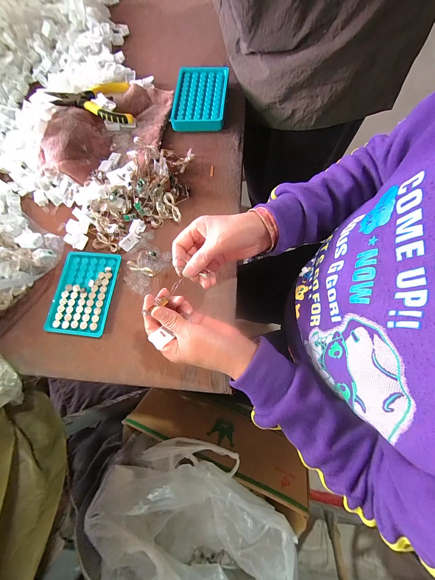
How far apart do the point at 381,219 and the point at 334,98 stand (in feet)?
1.039

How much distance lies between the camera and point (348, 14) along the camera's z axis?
0.288 meters

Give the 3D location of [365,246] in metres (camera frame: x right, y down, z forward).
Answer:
(0.140, -0.041, 0.214)

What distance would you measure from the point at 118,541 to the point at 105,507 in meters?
0.058

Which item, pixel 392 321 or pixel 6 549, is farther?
pixel 6 549

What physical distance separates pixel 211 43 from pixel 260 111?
0.723 ft

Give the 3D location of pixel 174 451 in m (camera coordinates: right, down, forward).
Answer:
(-0.086, 0.320, 0.448)

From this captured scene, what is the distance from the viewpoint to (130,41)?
51.7 centimetres

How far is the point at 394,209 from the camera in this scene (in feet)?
0.626

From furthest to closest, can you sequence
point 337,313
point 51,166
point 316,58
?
point 51,166, point 316,58, point 337,313

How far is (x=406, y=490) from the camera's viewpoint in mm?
166

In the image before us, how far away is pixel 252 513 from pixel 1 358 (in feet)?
1.580

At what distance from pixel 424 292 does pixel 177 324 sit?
0.218m

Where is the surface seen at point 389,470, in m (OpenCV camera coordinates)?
(0.140, 0.147, 0.184)

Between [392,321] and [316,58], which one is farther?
[316,58]

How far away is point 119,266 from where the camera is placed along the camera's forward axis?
366 millimetres

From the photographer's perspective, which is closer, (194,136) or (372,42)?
(372,42)

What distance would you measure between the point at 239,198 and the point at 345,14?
254 millimetres

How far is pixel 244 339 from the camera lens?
0.272 m

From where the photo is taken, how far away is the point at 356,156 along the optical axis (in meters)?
0.297

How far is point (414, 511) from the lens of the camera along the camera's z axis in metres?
0.159

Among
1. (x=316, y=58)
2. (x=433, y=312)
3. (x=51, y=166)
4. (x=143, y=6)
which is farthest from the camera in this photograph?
(x=143, y=6)

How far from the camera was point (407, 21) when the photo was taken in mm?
295
